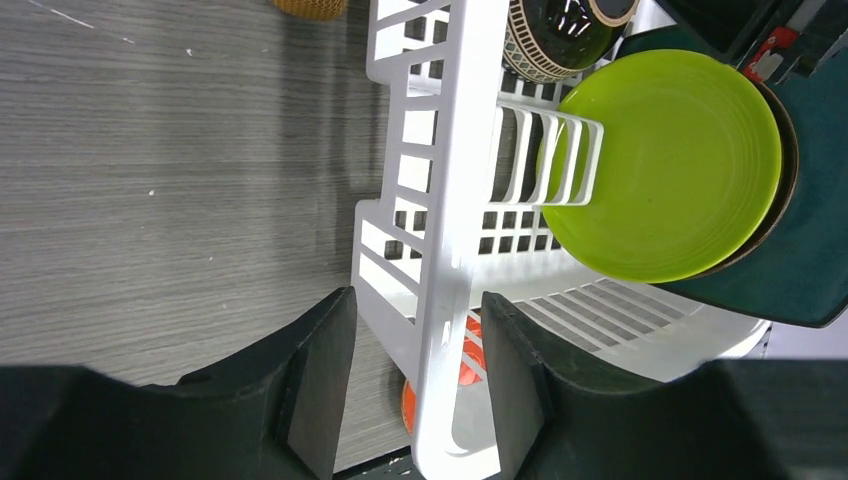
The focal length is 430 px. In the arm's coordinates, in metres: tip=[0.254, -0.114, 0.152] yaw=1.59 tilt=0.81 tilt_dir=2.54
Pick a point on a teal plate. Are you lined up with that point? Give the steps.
Teal plate: pixel (810, 260)
Where the gripper would land if it went straight down: (414, 294)
Offset right in the picture: about 0.271 m
Offset up in the picture: about -0.022 m (measured in the arm's xy plane; from this camera angle, the point appears above the landing spot)
Picture right, in the arm's axes = (cos(yaw), sin(yaw)) = (cos(1.59), sin(1.59)) = (-0.019, 1.000)
Picture up, in the arm's axes = (-sin(yaw), cos(yaw)) = (-1.000, -0.019)
Move = offset right * picture right + offset up * picture up = 0.271 * (-0.019, 1.000) + (-0.022) * (-1.000, -0.019) = (0.017, 0.271) m
Goal = tip + move = (0.254, -0.114) + (0.017, 0.271) = (0.271, 0.157) m
Distance to move = sqrt(0.017^2 + 0.271^2) = 0.272 m
Lined up (within 0.02 m)? 0.272 >= 0.02, so no
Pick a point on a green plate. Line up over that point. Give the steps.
Green plate: pixel (660, 165)
Where the gripper would land if it went straight down: (414, 294)
Offset right in the picture: about 0.222 m
Offset up in the picture: about 0.034 m
Picture right, in the arm's axes = (cos(yaw), sin(yaw)) = (cos(1.59), sin(1.59)) = (-0.019, 1.000)
Picture up, in the arm's axes = (-sin(yaw), cos(yaw)) = (-1.000, -0.019)
Move = offset right * picture right + offset up * picture up = 0.222 * (-0.019, 1.000) + 0.034 * (-1.000, -0.019) = (-0.038, 0.221) m
Goal = tip + move = (0.254, -0.114) + (-0.038, 0.221) = (0.216, 0.107) m
Distance to move = sqrt((-0.038)^2 + 0.221^2) = 0.224 m
Lined up before moving (within 0.02 m)? 0.224 >= 0.02, so no
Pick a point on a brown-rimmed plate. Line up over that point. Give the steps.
Brown-rimmed plate: pixel (788, 170)
Where the gripper would land if it went straight down: (414, 294)
Offset right in the picture: about 0.250 m
Offset up in the picture: about 0.034 m
Picture right, in the arm's axes = (cos(yaw), sin(yaw)) = (cos(1.59), sin(1.59)) = (-0.019, 1.000)
Picture up, in the arm's axes = (-sin(yaw), cos(yaw)) = (-1.000, -0.019)
Move = offset right * picture right + offset up * picture up = 0.250 * (-0.019, 1.000) + 0.034 * (-1.000, -0.019) = (-0.039, 0.249) m
Goal = tip + move = (0.254, -0.114) + (-0.039, 0.249) = (0.215, 0.135) m
Distance to move = sqrt((-0.039)^2 + 0.249^2) = 0.252 m
Lined up before moving (within 0.02 m)? 0.252 >= 0.02, so no
